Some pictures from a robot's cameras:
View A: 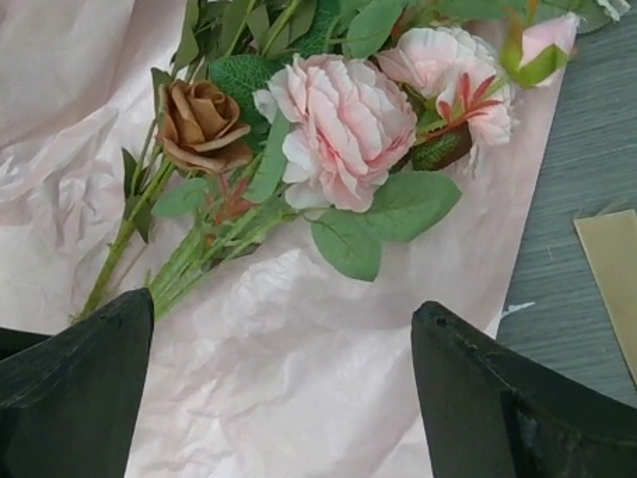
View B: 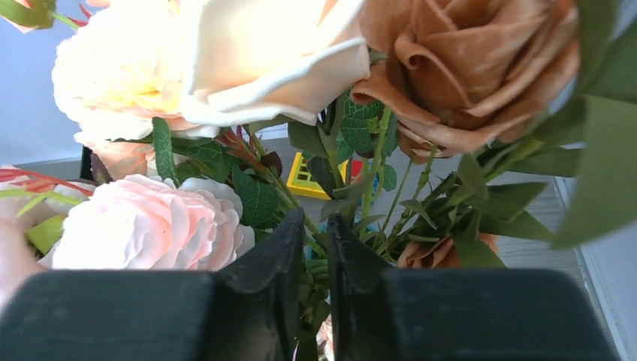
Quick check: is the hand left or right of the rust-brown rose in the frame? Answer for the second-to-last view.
right

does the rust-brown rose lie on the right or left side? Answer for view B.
right

